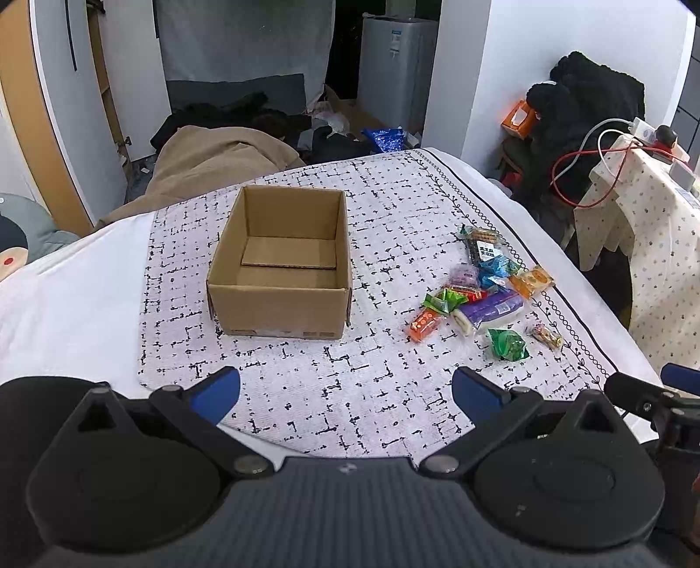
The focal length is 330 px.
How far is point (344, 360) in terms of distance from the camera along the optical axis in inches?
15.16

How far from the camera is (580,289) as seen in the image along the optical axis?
1.544 ft

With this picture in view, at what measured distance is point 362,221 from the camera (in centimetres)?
55.5

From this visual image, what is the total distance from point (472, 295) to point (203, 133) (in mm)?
992

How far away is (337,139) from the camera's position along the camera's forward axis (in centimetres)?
155.1

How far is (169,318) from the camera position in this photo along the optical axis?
39.9 cm

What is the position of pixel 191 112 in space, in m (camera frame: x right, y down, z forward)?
(-0.822, -0.947, 1.386)

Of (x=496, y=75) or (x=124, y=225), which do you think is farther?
(x=496, y=75)

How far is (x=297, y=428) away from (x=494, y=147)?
1.166 meters

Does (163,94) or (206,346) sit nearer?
(206,346)

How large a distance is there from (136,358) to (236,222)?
0.744 feet

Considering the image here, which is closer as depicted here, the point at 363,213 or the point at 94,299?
the point at 94,299

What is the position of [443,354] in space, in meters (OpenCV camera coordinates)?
(0.123, 0.080, 0.396)

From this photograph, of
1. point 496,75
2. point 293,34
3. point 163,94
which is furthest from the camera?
point 293,34

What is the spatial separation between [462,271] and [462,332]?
9.4 centimetres

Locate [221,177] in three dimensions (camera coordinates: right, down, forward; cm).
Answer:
(-30.2, -27.4, 70.7)

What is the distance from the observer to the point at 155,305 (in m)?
0.409

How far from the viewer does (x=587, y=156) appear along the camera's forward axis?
670 millimetres

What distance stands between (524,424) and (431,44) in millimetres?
1616

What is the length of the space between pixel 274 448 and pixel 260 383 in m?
0.078

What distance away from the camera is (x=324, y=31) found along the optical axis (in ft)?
4.987

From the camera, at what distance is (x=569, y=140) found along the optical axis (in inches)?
28.74

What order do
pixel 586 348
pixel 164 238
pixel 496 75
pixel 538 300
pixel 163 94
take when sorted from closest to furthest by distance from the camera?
1. pixel 586 348
2. pixel 538 300
3. pixel 164 238
4. pixel 496 75
5. pixel 163 94
